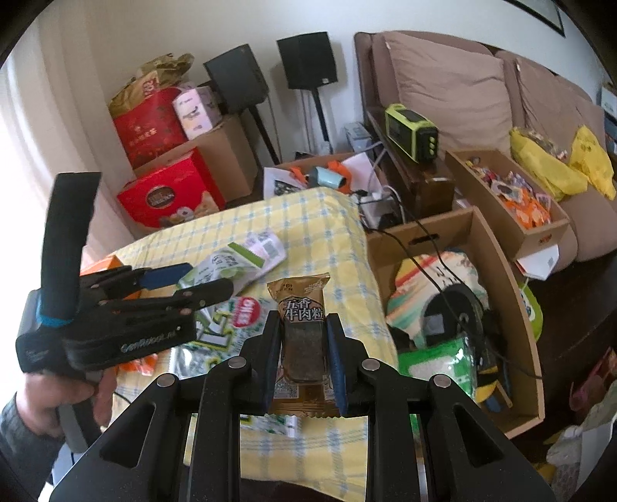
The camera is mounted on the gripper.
Query: Locate a gold beef-snack packet with one point.
Result: column 303, row 336
Query: Give the depth of the spot at column 487, row 358 relative to the camera. Use a full sentence.
Result: The scene depth at the spot at column 487, row 358 is 0.27 m.
Query: which is nearer, the spot at column 123, row 138 or the spot at column 474, row 180
Use a full sentence.
Result: Looking at the spot at column 123, row 138 and the spot at column 474, row 180, what sits nearer the lens is the spot at column 474, row 180.
